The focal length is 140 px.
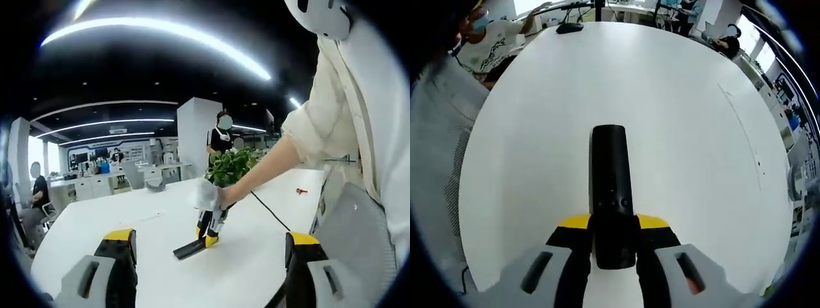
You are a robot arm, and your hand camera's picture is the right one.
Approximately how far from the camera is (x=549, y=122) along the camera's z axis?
0.535 ft

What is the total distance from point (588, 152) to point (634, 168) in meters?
0.055

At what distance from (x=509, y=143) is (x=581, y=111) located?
0.113 meters

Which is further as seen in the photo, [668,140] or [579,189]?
[668,140]

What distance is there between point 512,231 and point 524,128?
0.137 m

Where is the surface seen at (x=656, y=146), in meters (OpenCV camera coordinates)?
(0.052, -0.010, 0.159)

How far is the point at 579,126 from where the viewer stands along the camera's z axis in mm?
162

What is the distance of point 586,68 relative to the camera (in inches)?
8.39

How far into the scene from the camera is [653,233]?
0.244ft

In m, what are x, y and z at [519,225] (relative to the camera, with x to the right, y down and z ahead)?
(-0.109, 0.082, 0.111)

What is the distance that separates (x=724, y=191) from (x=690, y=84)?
21.7 centimetres

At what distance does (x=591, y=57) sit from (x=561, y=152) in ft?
0.726

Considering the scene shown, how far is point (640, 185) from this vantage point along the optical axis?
0.140 metres

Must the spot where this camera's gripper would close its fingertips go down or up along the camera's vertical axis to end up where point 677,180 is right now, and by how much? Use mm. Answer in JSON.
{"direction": "up", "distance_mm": 24}

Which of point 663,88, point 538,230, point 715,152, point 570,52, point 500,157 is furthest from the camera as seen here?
point 570,52

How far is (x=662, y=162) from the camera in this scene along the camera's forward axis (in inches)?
5.98

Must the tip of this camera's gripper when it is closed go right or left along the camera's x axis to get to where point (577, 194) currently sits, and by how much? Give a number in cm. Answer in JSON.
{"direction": "left", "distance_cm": 4.9}

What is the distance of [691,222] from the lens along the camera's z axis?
0.126 meters

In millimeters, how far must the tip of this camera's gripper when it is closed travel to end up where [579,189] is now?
51

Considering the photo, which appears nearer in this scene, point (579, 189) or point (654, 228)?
point (654, 228)

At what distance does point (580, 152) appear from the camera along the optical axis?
150 millimetres

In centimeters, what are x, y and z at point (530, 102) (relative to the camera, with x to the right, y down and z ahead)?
(-13.3, -8.4, 17.6)

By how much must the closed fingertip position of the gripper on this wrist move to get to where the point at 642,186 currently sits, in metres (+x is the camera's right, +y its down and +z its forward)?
(0.020, -0.021, 0.012)

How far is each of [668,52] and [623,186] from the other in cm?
38.7

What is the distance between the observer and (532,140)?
152 millimetres

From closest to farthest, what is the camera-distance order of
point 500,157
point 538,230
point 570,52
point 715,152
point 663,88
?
point 538,230 → point 500,157 → point 715,152 → point 663,88 → point 570,52
